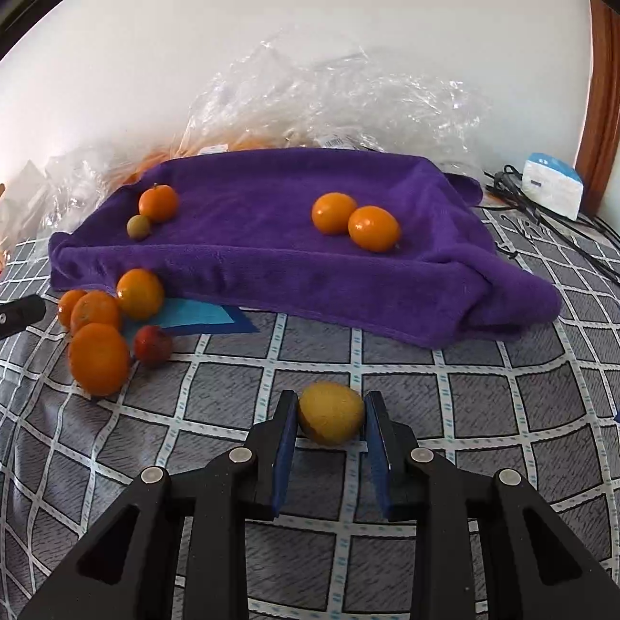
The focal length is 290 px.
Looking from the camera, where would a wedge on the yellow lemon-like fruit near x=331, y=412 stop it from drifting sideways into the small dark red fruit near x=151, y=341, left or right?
left
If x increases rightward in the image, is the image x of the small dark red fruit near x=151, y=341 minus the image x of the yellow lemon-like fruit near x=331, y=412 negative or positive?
negative
